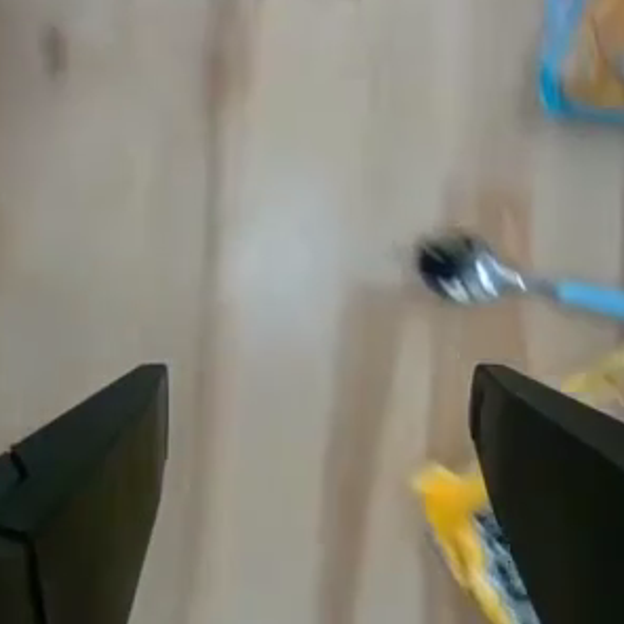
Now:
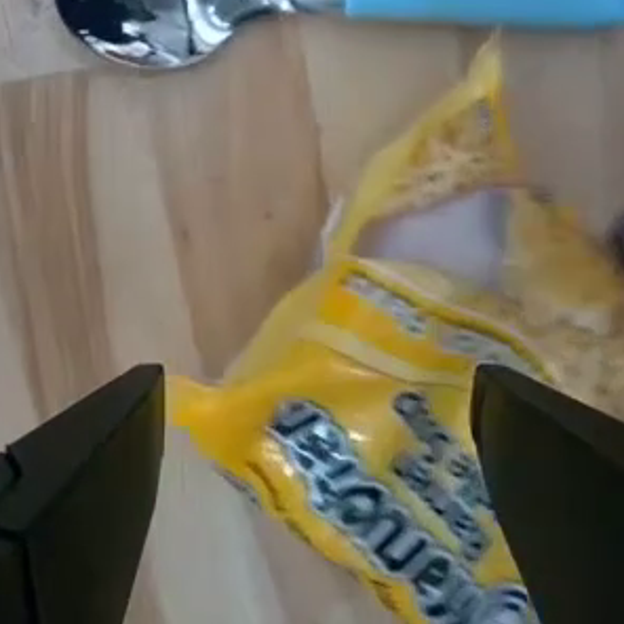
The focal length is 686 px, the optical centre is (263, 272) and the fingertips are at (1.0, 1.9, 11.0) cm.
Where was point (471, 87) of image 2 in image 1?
out of view
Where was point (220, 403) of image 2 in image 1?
[458, 491]
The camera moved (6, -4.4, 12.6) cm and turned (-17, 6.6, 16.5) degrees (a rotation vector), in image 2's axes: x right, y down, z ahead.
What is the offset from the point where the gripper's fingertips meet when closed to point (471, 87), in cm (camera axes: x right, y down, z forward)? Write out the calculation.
In image 1: out of view, so can't triangulate
Depth ≈ 16.5 cm
Right of the camera = (x − centre x) × depth ÷ focal length = (471 − 263) × 16.5 ÷ 686 = 5.0 cm
Down from the camera = (y − centre y) × depth ÷ focal length = (87 − 272) × 16.5 ÷ 686 = -4.4 cm
Offset = (right, down, depth) − fingertips = (5.0, -4.4, 16.5) − (1.0, 1.9, 11.0) = (4.0, -6.3, 5.5) cm
Is that point where the fingertips would close? no
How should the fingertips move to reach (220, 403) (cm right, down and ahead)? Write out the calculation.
In image 1: (458, 491)
Lens distortion: small
Corrected for the turn = (458, 491) rotated by (17, -6.6, -16.5) degrees = (392, 231)
Disparity in x = 392 − 220 = 172 px
Pixels from centre = 392 − 263 = 129 px
Depth = (focal length × move right − pixels from centre × move ahead) ÷ disparity = (686 × 6 − 129 × 12.6) ÷ 172 = (4116 − 1625.4) ÷ 172 = 2490.6 ÷ 172 = 14.5 cm
Right of the camera = (x − centre x) × depth ÷ focal length = (220 − 263) × 14.5 ÷ 686 = -0.9 cm
Down from the camera = (y − centre y) × depth ÷ focal length = (403 − 272) × 14.5 ÷ 686 = 2.8 cm
Offset = (right, down, depth) − fingertips = (-0.9, 2.8, 14.5) − (1.0, 1.9, 11.0) = (-1.9, 0.9, 3.5) cm
Is that point where the fingertips would close? no
